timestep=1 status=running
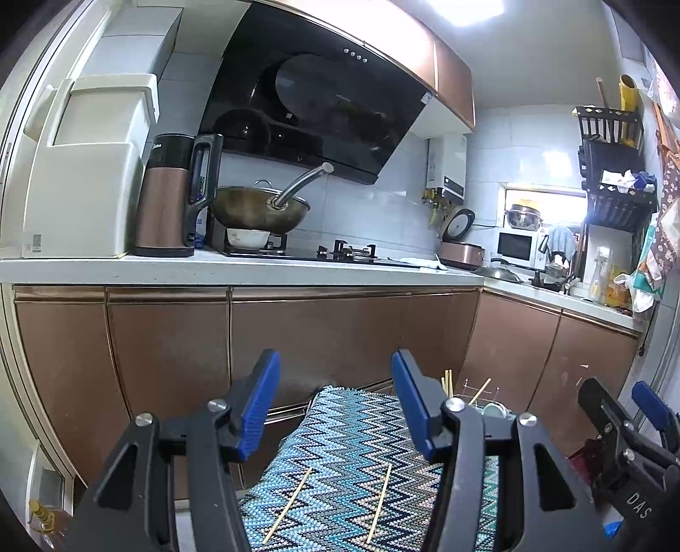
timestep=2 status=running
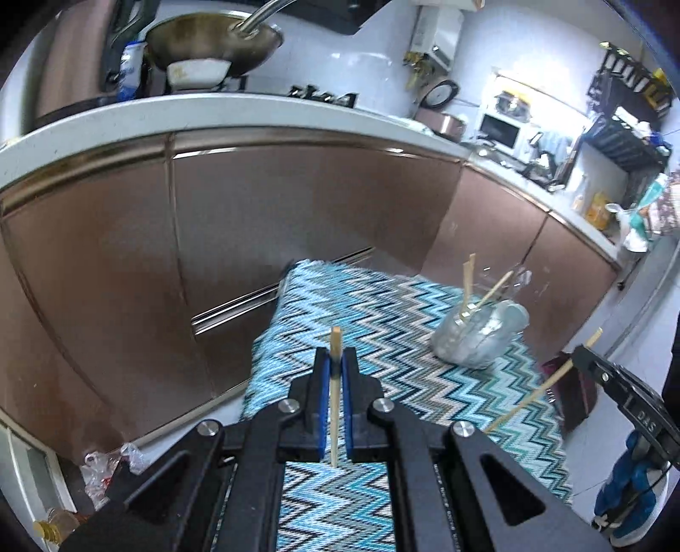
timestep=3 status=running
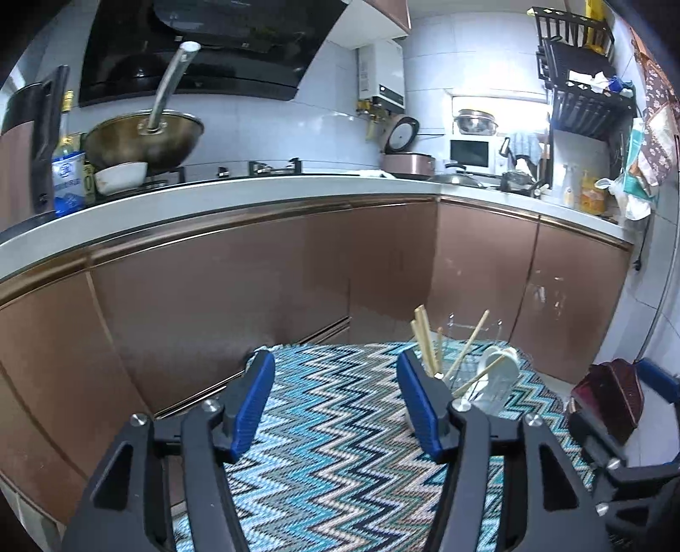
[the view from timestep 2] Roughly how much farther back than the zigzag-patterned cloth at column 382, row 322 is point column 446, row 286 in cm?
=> I'd say 13.5 cm.
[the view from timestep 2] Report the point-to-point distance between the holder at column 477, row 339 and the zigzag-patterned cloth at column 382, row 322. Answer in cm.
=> I'd say 18.2 cm.
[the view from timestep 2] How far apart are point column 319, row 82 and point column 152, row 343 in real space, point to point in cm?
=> The distance is about 111.6 cm.
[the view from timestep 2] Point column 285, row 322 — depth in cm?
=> Somewhere near 44.2 cm.
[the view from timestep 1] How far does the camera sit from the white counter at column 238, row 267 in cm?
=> Its depth is about 48.5 cm.
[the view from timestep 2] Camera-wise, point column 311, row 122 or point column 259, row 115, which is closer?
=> Point column 259, row 115, it seems.
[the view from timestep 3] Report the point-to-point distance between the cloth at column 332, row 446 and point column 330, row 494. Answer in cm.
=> Roughly 7.8 cm in a straight line.
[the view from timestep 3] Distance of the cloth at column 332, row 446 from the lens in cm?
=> It's 31.9 cm away.
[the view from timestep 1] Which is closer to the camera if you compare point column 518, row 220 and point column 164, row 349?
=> The nearer one is point column 164, row 349.
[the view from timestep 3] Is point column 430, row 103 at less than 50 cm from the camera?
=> No.
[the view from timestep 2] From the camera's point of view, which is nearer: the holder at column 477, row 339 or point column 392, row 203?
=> Going with the holder at column 477, row 339.
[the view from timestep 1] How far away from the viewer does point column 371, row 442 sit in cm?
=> 48.9 cm, roughly.
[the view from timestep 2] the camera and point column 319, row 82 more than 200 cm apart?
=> No.
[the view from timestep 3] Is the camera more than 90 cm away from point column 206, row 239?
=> No.
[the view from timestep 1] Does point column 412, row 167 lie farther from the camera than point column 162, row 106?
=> Yes.
